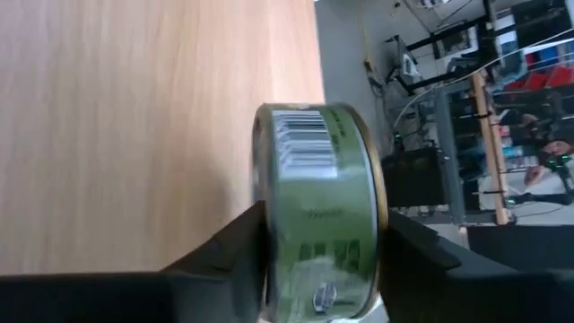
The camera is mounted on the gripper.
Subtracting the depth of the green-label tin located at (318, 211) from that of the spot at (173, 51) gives sixty-four millimetres.
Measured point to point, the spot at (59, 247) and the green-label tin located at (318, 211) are ninety-three millimetres apart.
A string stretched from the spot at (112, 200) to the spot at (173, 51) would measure seventy-seven millimetres.
